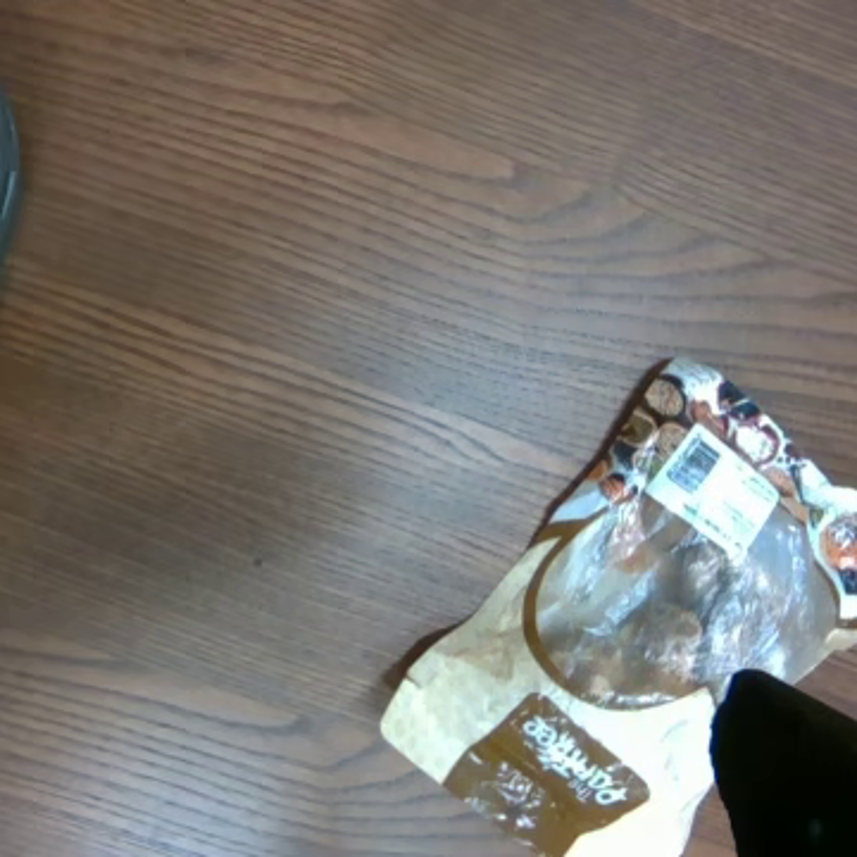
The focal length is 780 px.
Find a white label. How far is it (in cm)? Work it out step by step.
Location: (710, 486)
Opposite edges: (671, 457), (763, 525)
Size in pixels = sqrt((763 - 671)^2 + (525 - 457)^2) = 114 px
Physical size: about 5.0 cm
Depth = focal length * physical size / size in pixels = 780 * 5.0 / 114 = 34.2 cm
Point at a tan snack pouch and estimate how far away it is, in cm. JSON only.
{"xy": [710, 567], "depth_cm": 34.5}
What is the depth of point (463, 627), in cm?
38.0
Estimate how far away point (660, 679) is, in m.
0.343
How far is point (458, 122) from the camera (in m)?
0.366
